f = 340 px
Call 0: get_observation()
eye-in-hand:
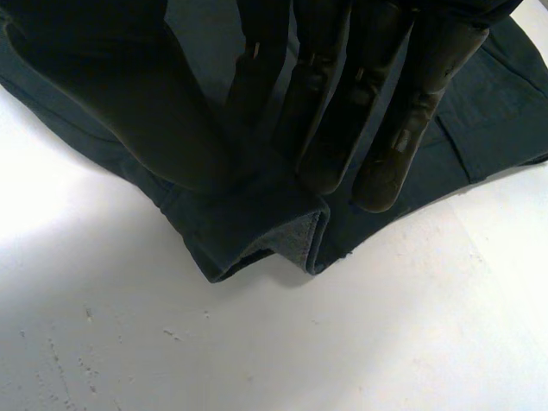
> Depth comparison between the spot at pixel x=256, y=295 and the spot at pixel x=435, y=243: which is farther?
The spot at pixel x=435, y=243 is further away.
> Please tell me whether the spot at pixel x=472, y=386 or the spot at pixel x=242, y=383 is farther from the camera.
The spot at pixel x=472, y=386 sits farther back.
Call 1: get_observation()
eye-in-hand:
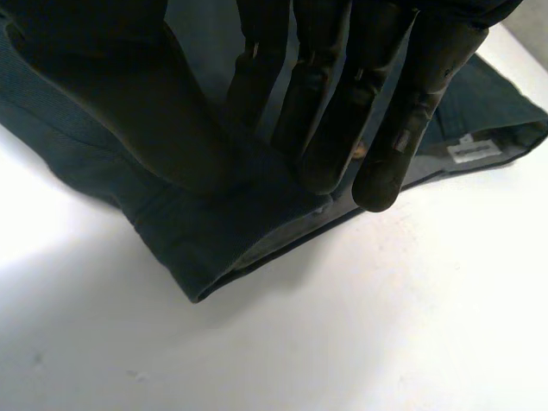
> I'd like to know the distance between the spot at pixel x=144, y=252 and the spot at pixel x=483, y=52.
Best guess: 0.565 metres.
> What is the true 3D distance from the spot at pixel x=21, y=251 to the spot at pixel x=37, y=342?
Somewhere around 0.034 metres.
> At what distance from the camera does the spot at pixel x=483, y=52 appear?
Roughly 0.498 metres.
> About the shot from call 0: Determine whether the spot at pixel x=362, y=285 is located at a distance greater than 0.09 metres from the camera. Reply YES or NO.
YES
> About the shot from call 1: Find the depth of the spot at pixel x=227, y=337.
0.141 metres or so.
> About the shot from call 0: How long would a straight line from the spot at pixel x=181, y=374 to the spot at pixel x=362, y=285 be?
Around 0.098 metres, point to point.
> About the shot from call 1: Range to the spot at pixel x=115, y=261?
0.136 metres.
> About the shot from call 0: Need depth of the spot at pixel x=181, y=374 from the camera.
Depth: 0.132 metres.
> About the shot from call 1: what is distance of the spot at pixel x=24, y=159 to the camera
Around 0.140 metres.
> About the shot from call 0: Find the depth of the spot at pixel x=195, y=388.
That's 0.133 metres.
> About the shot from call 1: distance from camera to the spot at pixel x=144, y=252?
0.143 metres or so.
